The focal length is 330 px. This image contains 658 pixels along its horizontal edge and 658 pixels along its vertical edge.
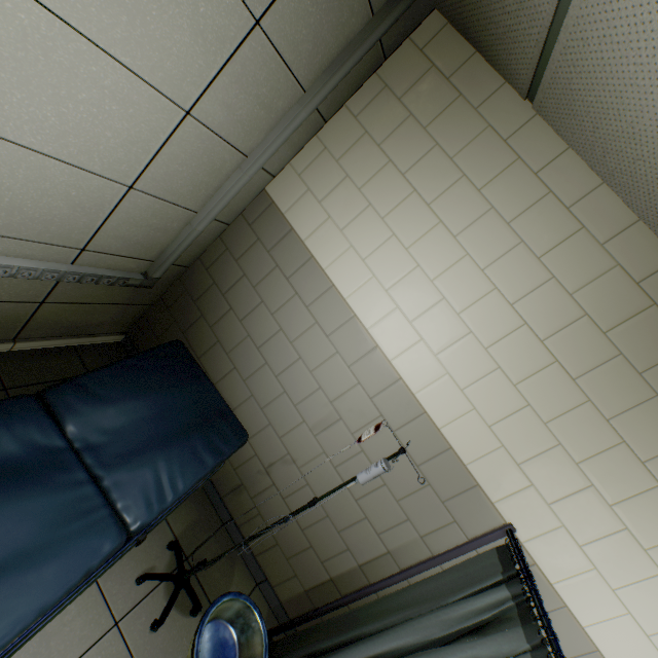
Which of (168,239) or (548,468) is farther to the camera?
(168,239)

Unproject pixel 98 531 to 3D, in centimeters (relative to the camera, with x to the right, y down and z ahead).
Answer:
(-88, 77, 126)

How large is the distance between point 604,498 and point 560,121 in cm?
194

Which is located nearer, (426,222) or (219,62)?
(219,62)

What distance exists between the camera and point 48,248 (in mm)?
1728

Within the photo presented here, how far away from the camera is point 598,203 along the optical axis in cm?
168

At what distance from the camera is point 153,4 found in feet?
3.80

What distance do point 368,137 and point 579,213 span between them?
127cm

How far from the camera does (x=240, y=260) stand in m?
2.45

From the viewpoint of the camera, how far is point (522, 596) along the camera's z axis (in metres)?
1.39

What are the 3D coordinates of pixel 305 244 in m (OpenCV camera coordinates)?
(-0.16, -0.58, 2.26)

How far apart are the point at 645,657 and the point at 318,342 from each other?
7.88ft

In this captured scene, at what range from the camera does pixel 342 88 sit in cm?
200

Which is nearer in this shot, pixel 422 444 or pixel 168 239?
pixel 422 444

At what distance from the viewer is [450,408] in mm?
1974

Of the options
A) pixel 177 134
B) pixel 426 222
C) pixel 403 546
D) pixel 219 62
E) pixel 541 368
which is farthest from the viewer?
pixel 403 546

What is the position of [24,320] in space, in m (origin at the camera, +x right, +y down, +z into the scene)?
(-1.90, -0.05, 2.05)

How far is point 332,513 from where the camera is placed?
228 cm

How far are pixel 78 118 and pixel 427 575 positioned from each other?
9.79 ft

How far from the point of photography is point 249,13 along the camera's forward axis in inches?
53.6

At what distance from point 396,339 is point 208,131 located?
156 cm

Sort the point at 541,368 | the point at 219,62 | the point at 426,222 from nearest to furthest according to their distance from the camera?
the point at 219,62, the point at 541,368, the point at 426,222

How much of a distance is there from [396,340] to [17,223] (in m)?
2.02
